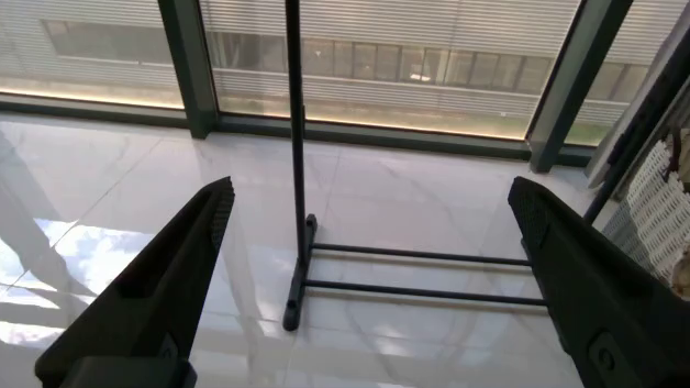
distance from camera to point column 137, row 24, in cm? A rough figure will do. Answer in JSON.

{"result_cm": 146}

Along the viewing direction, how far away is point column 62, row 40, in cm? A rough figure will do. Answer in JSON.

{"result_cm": 152}

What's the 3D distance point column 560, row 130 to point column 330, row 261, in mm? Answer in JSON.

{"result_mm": 1049}

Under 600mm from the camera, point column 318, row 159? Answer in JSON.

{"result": false}

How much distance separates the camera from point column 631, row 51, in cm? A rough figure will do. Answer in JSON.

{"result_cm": 133}

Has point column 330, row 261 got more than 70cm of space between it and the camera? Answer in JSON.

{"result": true}

